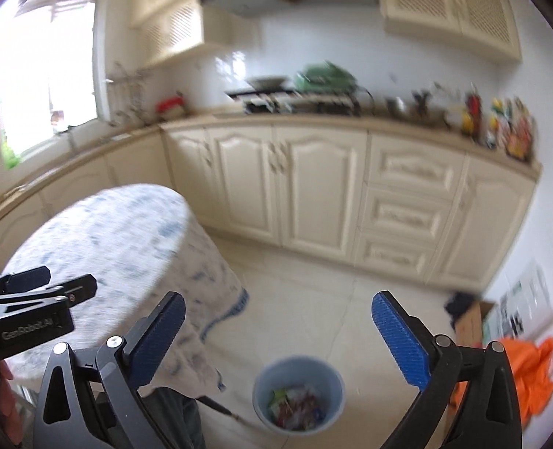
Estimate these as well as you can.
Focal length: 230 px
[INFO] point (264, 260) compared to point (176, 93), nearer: point (264, 260)
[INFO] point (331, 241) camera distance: 108.5cm
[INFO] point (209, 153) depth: 114.6cm
